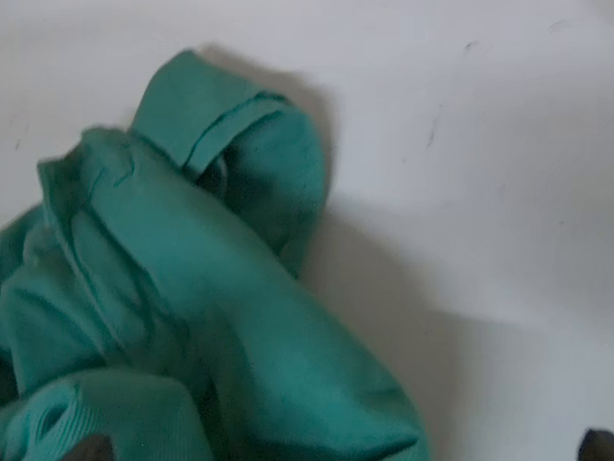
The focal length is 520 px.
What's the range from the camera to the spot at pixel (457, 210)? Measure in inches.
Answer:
9.4 inches
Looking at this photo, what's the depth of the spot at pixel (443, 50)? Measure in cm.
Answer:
26.2 centimetres
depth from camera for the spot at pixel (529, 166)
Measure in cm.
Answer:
22.8 centimetres
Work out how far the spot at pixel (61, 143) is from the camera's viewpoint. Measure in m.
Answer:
0.402 metres
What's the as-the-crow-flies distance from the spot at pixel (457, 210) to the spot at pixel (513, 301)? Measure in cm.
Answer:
4.6 centimetres
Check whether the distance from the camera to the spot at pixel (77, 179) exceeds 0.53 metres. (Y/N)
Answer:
N
